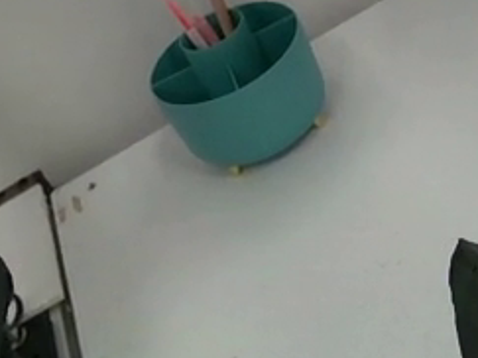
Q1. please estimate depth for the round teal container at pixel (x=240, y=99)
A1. Maybe 0.643 metres.

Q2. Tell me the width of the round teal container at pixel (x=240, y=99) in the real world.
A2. Close to 0.138 metres.

